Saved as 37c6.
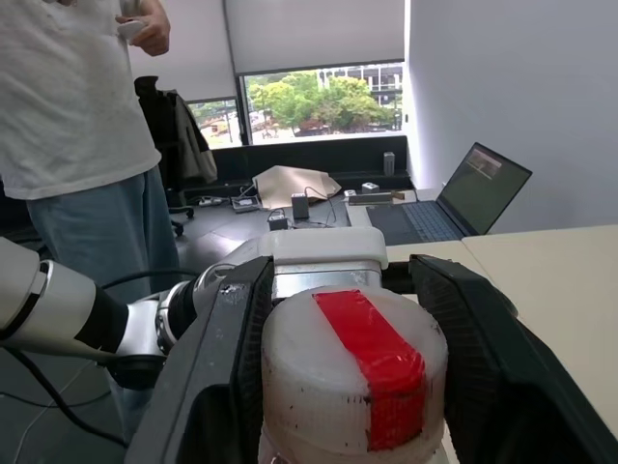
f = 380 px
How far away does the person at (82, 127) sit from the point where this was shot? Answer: 809 millimetres
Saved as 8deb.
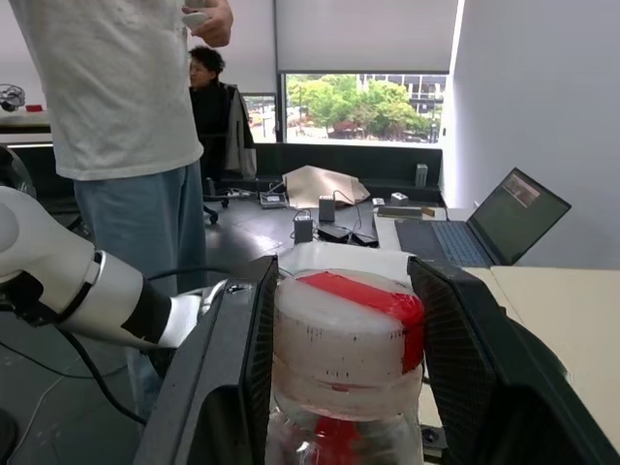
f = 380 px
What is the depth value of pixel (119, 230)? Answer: 815 millimetres
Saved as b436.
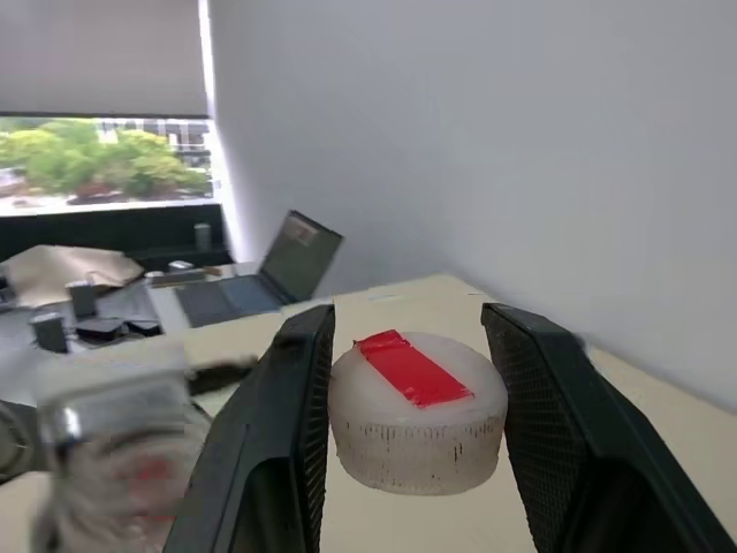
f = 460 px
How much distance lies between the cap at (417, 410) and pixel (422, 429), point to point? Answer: 3 millimetres
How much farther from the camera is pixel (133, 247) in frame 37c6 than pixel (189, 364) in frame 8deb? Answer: 826 millimetres
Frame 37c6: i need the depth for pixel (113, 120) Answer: 853 millimetres
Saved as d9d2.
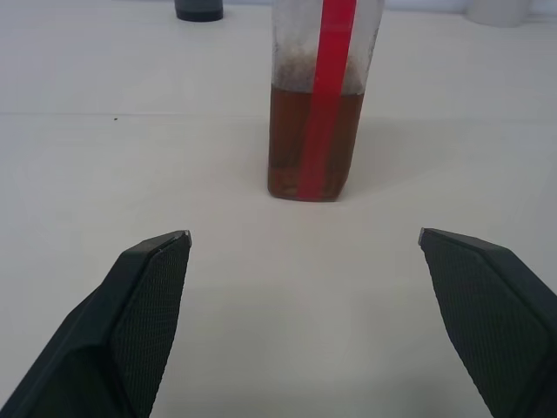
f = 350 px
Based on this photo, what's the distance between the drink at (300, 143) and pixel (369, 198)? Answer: 55 millimetres
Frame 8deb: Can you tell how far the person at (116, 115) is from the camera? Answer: 769 millimetres
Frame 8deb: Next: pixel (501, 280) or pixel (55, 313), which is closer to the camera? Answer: pixel (55, 313)
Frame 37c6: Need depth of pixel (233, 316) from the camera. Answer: 70 millimetres
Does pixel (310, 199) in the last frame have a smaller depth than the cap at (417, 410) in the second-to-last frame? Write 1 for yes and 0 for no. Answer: 0
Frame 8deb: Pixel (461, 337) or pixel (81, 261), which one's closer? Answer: pixel (461, 337)
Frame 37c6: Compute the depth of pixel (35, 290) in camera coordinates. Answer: 260 millimetres
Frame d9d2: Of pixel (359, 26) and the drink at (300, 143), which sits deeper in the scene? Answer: the drink at (300, 143)
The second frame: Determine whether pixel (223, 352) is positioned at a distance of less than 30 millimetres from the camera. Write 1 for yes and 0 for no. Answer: 0
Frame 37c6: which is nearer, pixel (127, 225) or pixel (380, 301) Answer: pixel (380, 301)
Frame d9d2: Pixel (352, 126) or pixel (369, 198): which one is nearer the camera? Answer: pixel (352, 126)
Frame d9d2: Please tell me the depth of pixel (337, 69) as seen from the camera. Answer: 145 millimetres
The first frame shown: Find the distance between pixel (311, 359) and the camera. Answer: 69 millimetres
